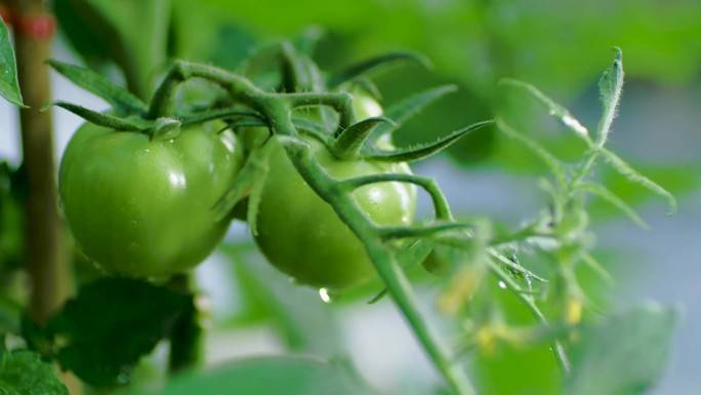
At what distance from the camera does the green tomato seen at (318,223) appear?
~0.438 m
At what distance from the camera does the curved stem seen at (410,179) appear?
~0.385 m
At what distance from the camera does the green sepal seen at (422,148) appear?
~0.415 m
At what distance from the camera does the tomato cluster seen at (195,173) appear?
~0.445 m
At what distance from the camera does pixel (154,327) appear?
~0.516 m
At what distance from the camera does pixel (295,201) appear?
~0.438 m
